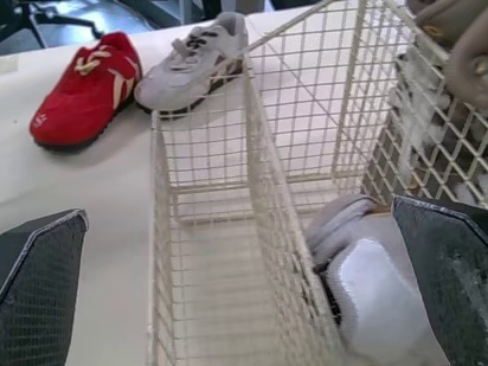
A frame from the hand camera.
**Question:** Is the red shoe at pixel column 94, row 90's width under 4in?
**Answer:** yes

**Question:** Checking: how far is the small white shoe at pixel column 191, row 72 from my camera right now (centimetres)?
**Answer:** 49.4

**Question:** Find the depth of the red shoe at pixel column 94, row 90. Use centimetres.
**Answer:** 47.6

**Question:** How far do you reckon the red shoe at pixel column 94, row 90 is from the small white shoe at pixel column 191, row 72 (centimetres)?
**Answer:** 10.3

